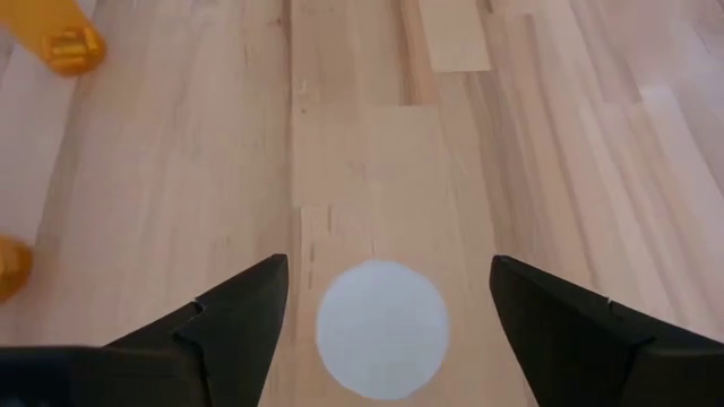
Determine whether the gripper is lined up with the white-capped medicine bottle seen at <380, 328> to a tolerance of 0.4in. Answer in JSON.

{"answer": false}

